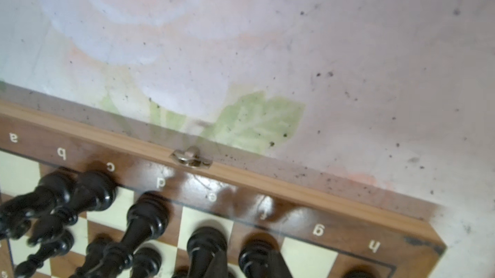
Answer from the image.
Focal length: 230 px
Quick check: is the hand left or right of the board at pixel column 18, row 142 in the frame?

right

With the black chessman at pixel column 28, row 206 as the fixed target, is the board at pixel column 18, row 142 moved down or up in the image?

down

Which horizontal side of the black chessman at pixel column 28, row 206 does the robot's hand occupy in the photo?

right

